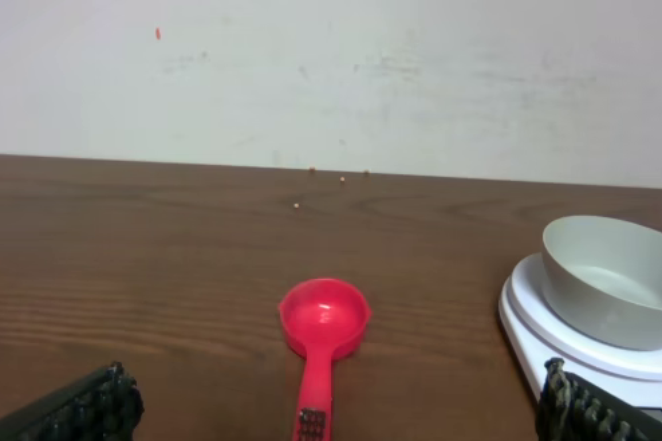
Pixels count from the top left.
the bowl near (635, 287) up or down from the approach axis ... Down.
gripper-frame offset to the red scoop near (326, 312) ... 0.5 inches left, 4.9 inches down, 8.1 inches forward.
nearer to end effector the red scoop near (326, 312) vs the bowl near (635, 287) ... The red scoop.
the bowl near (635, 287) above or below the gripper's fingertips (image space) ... Above.
